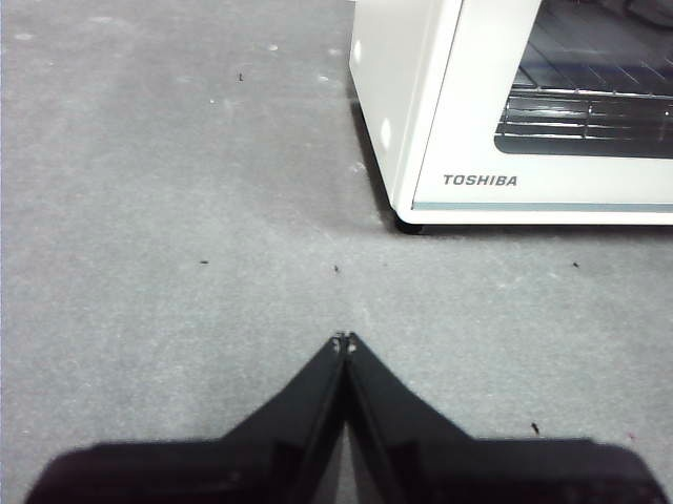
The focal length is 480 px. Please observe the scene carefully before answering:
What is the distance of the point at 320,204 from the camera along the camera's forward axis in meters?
0.308

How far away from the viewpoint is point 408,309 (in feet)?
0.816

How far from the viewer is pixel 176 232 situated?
274 mm

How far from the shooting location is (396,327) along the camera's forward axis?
0.784 ft

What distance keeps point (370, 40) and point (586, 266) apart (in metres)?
0.201

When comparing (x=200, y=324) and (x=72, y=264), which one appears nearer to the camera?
(x=200, y=324)

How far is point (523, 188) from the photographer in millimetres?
253

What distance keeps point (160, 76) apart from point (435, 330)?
0.337m

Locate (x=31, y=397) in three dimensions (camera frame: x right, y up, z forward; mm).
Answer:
(-127, -59, 194)

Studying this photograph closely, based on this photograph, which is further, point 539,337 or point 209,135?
point 209,135

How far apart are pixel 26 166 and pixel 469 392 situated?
29.9cm

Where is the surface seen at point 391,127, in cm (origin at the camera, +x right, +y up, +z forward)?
(2.6, 7.0, 26.6)

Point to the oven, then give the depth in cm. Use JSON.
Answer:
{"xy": [443, 117], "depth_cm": 22.0}

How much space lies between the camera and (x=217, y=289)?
0.246m

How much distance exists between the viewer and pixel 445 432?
0.080 meters

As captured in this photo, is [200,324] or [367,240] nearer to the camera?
[200,324]

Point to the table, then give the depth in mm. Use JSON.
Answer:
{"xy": [159, 209], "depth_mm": 288}

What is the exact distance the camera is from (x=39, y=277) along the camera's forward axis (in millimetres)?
239

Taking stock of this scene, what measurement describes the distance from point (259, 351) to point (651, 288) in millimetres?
226
